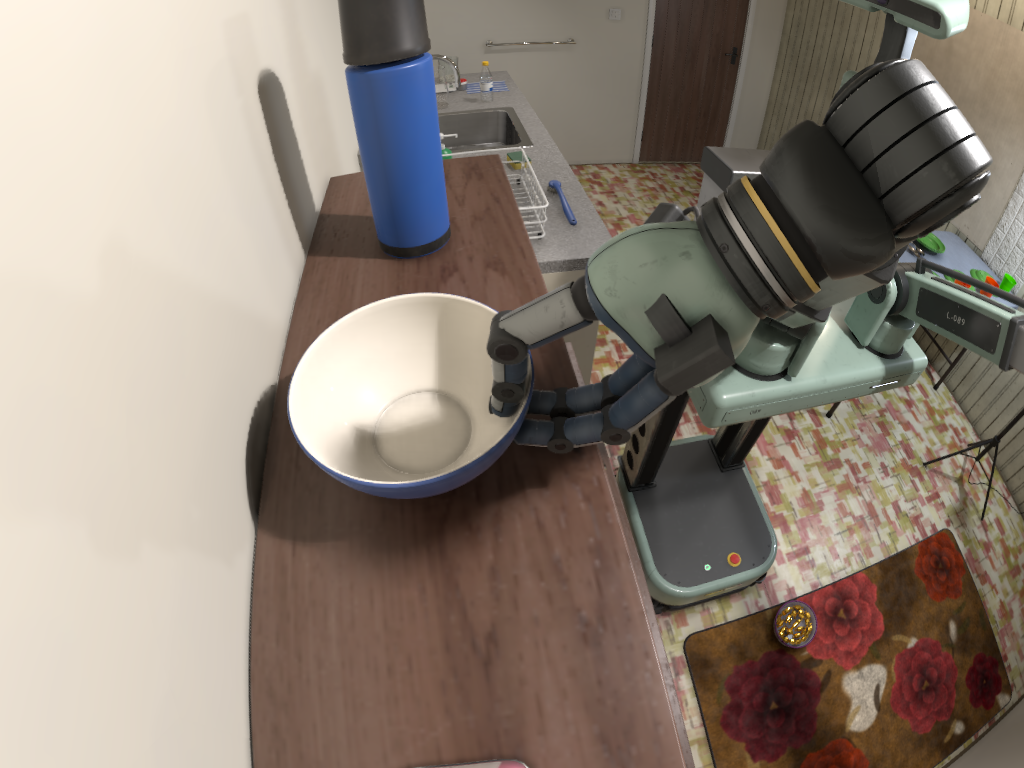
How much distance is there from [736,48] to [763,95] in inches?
20.56

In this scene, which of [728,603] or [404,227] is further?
[728,603]

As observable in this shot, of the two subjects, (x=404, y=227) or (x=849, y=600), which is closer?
(x=404, y=227)

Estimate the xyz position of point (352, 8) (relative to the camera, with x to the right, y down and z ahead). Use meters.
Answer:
(-0.122, -0.286, 0.285)

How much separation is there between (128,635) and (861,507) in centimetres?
233.9

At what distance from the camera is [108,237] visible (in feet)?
0.544

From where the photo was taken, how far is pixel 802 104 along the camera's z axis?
9.504 feet

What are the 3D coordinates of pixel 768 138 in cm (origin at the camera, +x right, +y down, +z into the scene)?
(218.7, -209.4, 344.7)

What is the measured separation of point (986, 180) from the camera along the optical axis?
0.111m

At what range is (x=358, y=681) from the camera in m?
0.231

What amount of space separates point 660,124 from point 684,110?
0.780 ft

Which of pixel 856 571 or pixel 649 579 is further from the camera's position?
pixel 856 571

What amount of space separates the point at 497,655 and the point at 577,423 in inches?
5.51

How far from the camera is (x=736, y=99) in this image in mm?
3268

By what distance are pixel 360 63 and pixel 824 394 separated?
0.895 meters

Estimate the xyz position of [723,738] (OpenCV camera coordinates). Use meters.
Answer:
(0.690, 1.156, 1.212)

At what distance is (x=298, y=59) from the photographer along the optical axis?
0.463 meters

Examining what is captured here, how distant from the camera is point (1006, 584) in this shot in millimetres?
1348

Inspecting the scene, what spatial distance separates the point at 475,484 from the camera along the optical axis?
31.4cm

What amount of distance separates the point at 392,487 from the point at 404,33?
0.332m

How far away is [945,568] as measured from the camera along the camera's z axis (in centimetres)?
146.6

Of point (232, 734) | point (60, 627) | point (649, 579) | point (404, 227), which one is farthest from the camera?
point (649, 579)

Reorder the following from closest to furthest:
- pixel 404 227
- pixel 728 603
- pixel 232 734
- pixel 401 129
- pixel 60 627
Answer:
pixel 60 627, pixel 232 734, pixel 401 129, pixel 404 227, pixel 728 603
